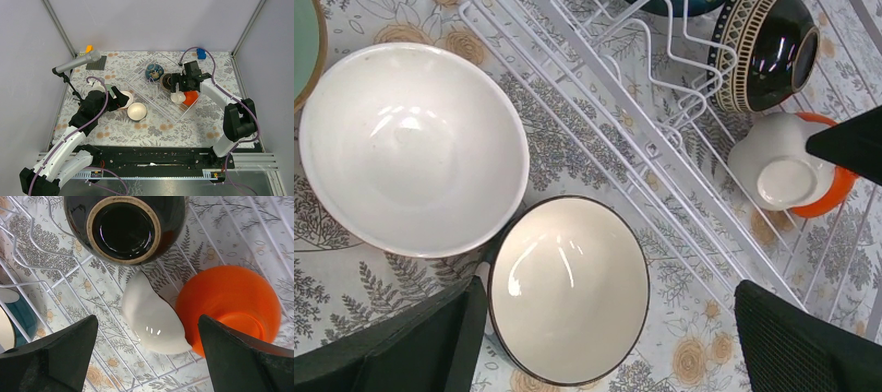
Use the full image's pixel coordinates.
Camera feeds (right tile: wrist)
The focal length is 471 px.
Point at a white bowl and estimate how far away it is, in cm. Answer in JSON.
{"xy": [411, 150], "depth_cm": 29.0}
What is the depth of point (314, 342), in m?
0.26
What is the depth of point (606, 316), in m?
0.33
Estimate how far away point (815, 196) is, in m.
0.42
